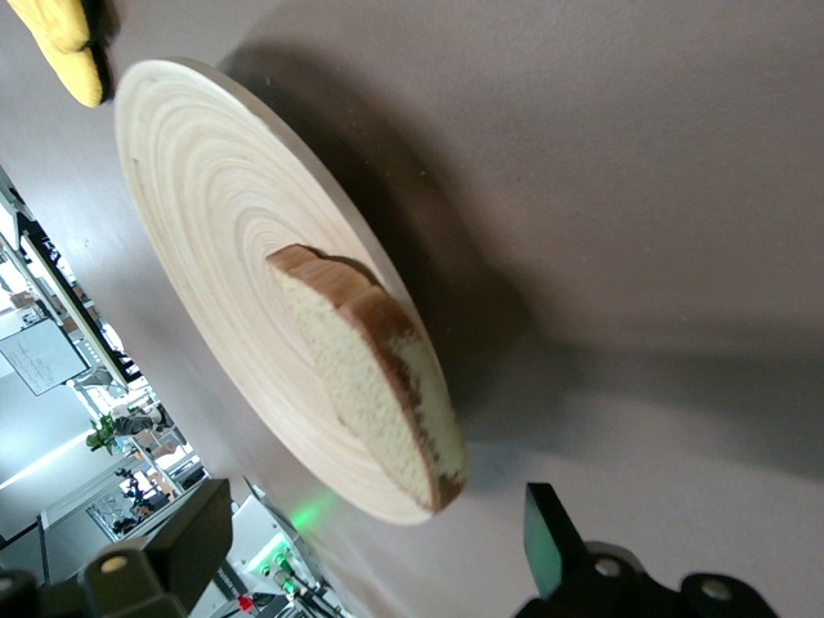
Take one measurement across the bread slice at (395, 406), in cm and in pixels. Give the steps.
Physical span: about 11.3 cm
Opposite edges: (329, 258), (441, 507)
Span in pixels = sqrt((441 - 329)^2 + (507 - 258)^2) = 273 px
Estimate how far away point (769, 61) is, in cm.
10.8
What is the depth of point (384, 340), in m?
0.171
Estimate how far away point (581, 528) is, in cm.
25.0
